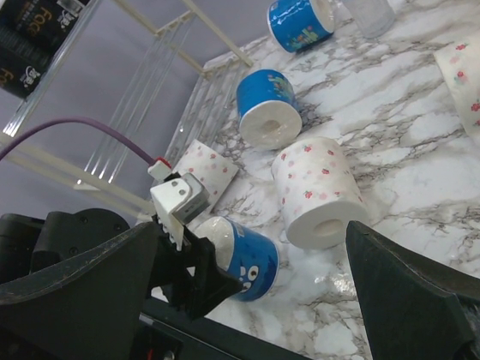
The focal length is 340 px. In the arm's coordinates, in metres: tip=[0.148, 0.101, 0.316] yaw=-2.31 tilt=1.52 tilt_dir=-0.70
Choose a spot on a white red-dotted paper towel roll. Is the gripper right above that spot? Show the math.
White red-dotted paper towel roll: pixel (318, 191)
Going straight down, the gripper lands at: (447, 343)
Gap right in the image ~ -0.069 m
Gap up in the image ~ 0.165 m
Image right, in the arm's axes = (cos(yaw), sin(yaw)) = (cos(-2.31), sin(-2.31)) = (-0.674, -0.739)
Image up, in the arm's axes = (-sin(yaw), cos(yaw)) = (0.739, -0.674)
Move = gap right * image right + gap up * image up = -0.069 * (-0.674, -0.739) + 0.165 * (0.739, -0.674) = (0.168, -0.060) m
Target = tip + move = (0.148, 0.101) + (0.168, -0.060) = (0.316, 0.041) m
Distance to move = sqrt(0.168**2 + (-0.060)**2) = 0.178 m
Lined up (within 0.02 m)? 0.178 >= 0.02, so no
